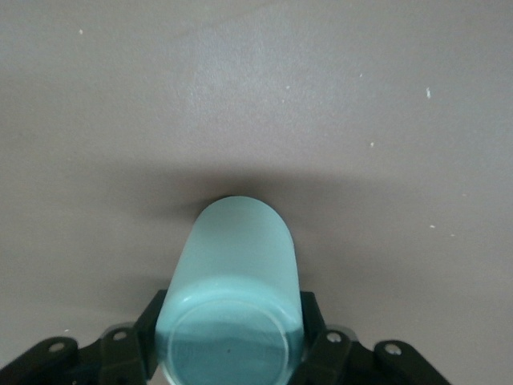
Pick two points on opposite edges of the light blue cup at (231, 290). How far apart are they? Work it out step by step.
Physical span ~ 5.1 cm
Edge pixels: (168, 290), (298, 290)
Span in the image = 298 - 168 = 130 px
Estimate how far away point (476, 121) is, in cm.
18.0
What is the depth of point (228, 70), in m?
0.17
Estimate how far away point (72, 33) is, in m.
0.17
